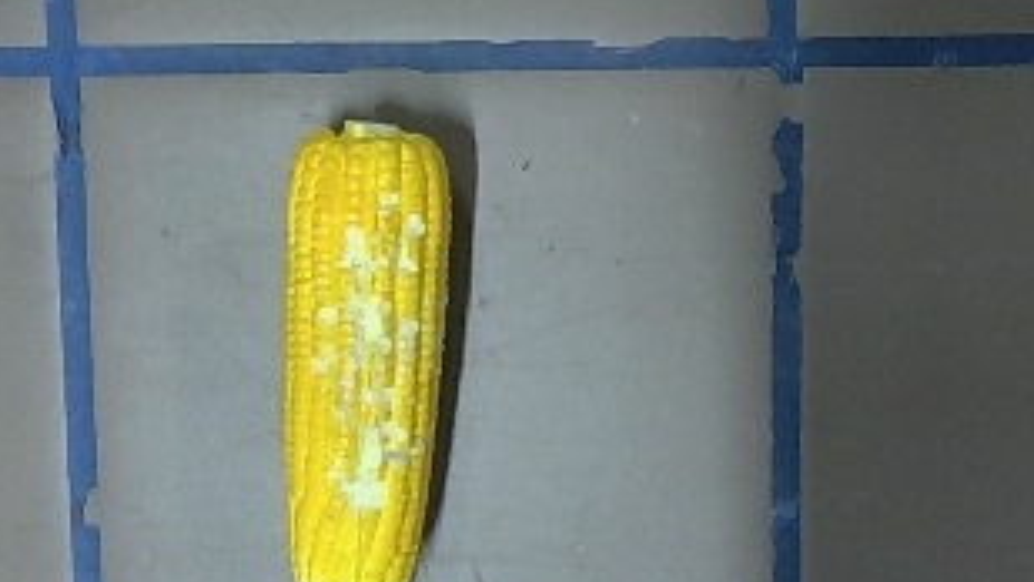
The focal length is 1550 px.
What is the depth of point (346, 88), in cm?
51.7
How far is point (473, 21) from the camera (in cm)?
51.3
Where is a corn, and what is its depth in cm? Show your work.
Position in the image: (366, 185)
Edges: (284, 400), (438, 406)
Apparent span = √((438 - 284)² + (406 - 400)²) = 154 px
Real span ≈ 4.8 cm
Depth = focal length × real span / apparent span = 1550 × 4.8 / 154 = 48.3 cm
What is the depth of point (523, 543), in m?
0.533
